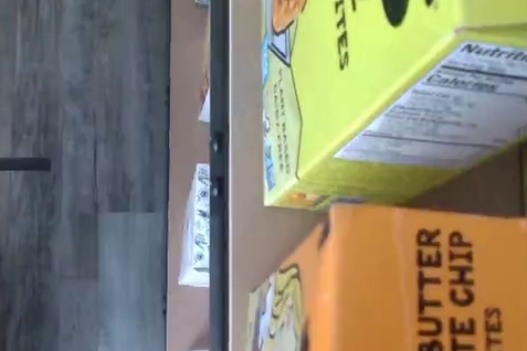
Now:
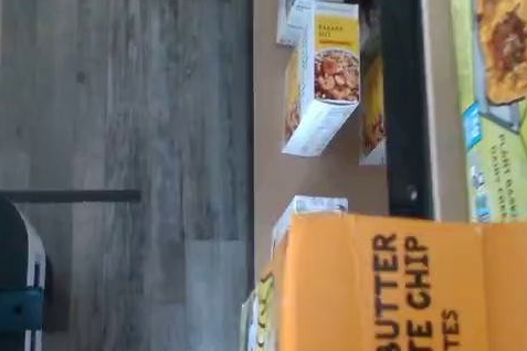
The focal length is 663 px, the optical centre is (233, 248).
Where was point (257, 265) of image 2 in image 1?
[171, 237]
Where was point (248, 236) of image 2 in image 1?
[164, 208]
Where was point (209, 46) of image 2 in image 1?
[127, 5]
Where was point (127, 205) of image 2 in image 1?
[36, 175]
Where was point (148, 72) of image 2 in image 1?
[61, 31]
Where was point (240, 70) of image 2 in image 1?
[160, 31]
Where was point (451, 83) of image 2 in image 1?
[252, 13]
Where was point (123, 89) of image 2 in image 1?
[33, 50]
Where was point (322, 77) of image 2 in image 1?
hidden
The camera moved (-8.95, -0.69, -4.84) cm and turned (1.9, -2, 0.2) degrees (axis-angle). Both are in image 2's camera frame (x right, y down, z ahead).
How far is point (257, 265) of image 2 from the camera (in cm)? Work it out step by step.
Same point in image 1: (171, 237)
Lens distortion: small
With the camera's turn undone = (171, 237) rotated by (-1.9, 2, -0.2) degrees = (194, 259)
Shift in x = 194 - 257 = -63 px
Pixels from centre = 194 - 233 = -39 px
Depth = (focal length · move right - pixels from centre · move ahead) / shift = (663 · (-8.95) - (-39) · (-4.84)) / (-63) = (-5933.85 - 188.76) / (-63) = -6122.61 / (-63) = 97.2 cm
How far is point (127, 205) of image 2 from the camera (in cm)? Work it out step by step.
Same point in image 1: (36, 175)
Lens distortion: small
With the camera's turn undone = (36, 175) rotated by (-1.9, 2, -0.2) degrees = (61, 198)
Shift in x = 61 - 127 = -66 px
Pixels from centre = 61 - 233 = -172 px
Depth = (focal length · move right - pixels from centre · move ahead) / shift = (663 · (-8.95) - (-172) · (-4.84)) / (-66) = (-5933.85 - 832.48) / (-66) = -6766.33 / (-66) = 102.5 cm
